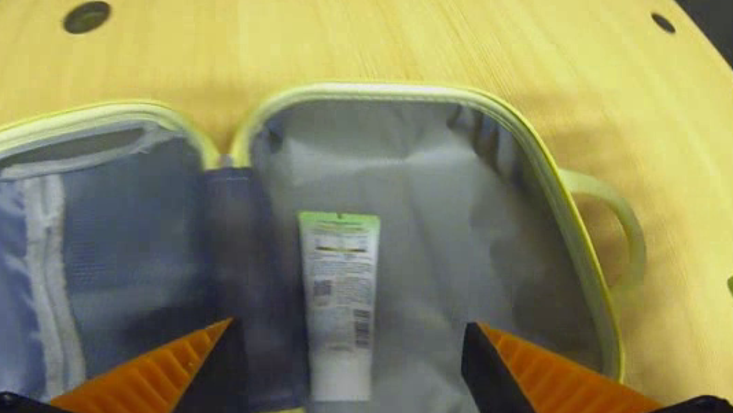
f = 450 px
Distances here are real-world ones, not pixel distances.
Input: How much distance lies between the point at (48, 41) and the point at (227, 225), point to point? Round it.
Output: roughly 31 centimetres
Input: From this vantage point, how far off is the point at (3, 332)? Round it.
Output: roughly 20 centimetres
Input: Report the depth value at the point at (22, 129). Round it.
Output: roughly 23 centimetres
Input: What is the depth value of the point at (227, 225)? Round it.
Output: roughly 24 centimetres
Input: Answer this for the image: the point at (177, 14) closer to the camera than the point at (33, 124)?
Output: no
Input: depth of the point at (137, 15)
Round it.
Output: roughly 35 centimetres
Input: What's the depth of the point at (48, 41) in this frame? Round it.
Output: roughly 32 centimetres
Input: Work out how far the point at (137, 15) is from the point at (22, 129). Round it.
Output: roughly 20 centimetres
